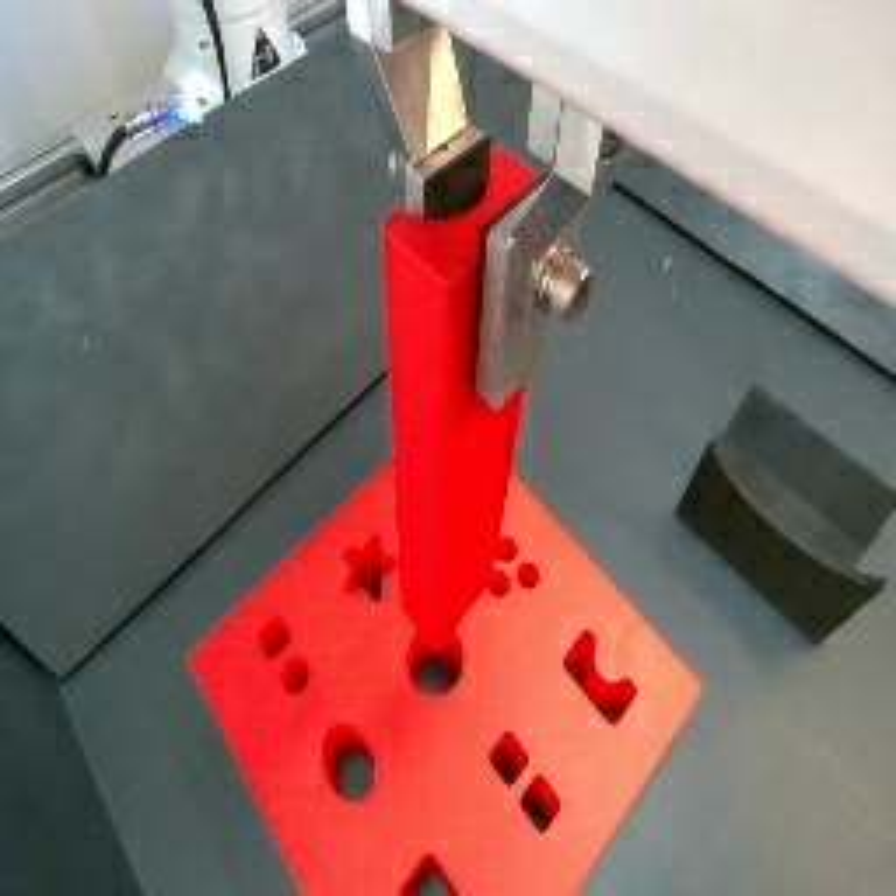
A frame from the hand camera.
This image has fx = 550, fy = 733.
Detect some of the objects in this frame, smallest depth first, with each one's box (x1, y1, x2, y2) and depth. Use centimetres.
red board with holes: [192, 466, 700, 896], 33.5 cm
black curved block: [679, 388, 896, 644], 43.5 cm

